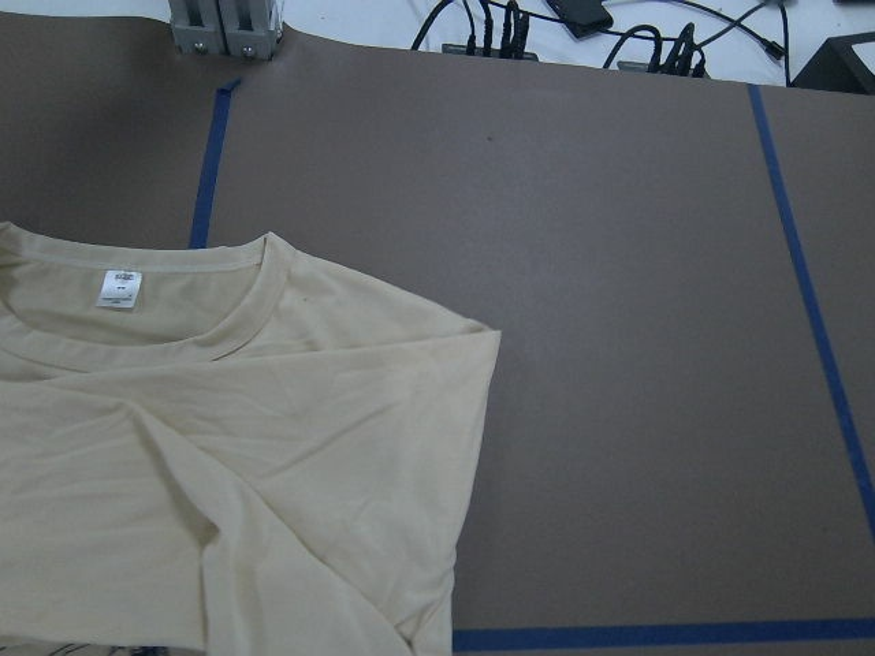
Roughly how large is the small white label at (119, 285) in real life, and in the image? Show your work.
Physical size: about 2.2 cm
Edges: (115, 306), (123, 271)
Size in pixels = sqrt((123 - 115)^2 + (306 - 271)^2) = 36 px
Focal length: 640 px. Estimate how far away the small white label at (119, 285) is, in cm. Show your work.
Depth = focal length * physical size / size in pixels = 640 * 2.2 / 36 = 39.1 cm
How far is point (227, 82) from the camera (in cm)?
44.1
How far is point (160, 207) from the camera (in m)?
0.394
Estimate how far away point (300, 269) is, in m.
0.388
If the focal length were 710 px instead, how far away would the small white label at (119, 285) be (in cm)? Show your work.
Depth = focal length * physical size / size in pixels = 710 * 2.2 / 36 = 43.4 cm
